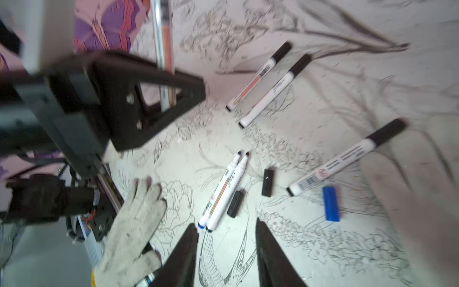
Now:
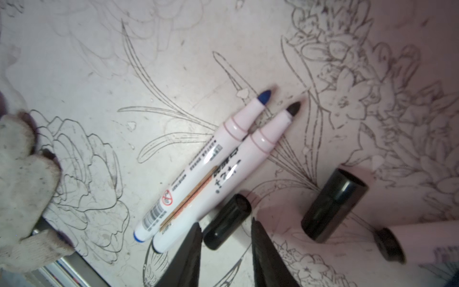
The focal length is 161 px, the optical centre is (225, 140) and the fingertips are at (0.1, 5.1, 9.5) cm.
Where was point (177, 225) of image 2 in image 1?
[216, 211]
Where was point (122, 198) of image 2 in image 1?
[192, 212]
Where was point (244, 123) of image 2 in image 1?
[234, 162]
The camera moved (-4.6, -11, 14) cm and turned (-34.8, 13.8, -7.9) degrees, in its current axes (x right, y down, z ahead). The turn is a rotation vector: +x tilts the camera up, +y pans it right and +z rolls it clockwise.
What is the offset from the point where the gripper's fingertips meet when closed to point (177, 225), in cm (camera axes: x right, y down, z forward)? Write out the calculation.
Match in image 1: (216, 211)
Lens distortion: small
With the camera's turn undone = (216, 211) rotated by (34.8, -13.8, 7.9) degrees = (174, 105)
Parallax in y = 105 - 225 = -120 px
Pixels from centre = 105 - 140 = -35 px
Depth = (focal length × move down - pixels from centre × move ahead) / parallax = (161 × (-11) - (-35) × 14) / (-120) = (-1771 - (-490)) / (-120) = -1281 / (-120) = 10.7 cm
Right of the camera ≈ -3.2 cm
Down from the camera ≈ 5.3 cm
Offset = (right, down, depth) - fingertips = (-3.2, 5.3, 10.7) - (0.1, 5.1, 9.5) = (-3.3, 0.2, 1.2) cm
Between the fingers? maybe
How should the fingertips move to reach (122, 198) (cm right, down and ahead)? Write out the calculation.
Match in image 1: (192, 212)
Lens distortion: small
With the camera's turn undone = (192, 212) rotated by (34.8, -13.8, 7.9) degrees = (148, 103)
Parallax in y = 103 - 198 = -95 px
Pixels from centre = 103 - 140 = -37 px
Depth = (focal length × move down - pixels from centre × move ahead) / parallax = (161 × (-11) - (-37) × 14) / (-95) = (-1771 - (-518)) / (-95) = -1253 / (-95) = 13.2 cm
Right of the camera ≈ -8.4 cm
Down from the camera ≈ 4.4 cm
Offset = (right, down, depth) - fingertips = (-8.4, 4.4, 13.2) - (0.1, 5.1, 9.5) = (-8.5, -0.7, 3.7) cm
Between the fingers? no
